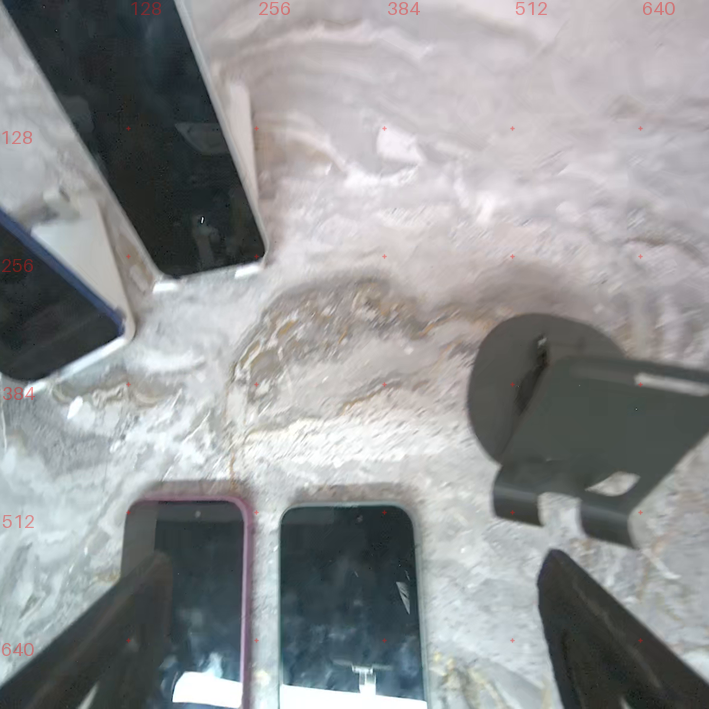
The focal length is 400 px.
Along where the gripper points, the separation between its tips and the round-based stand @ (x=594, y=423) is 46 millimetres.
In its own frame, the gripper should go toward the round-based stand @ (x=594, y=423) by 83 millimetres right and 6 millimetres up.
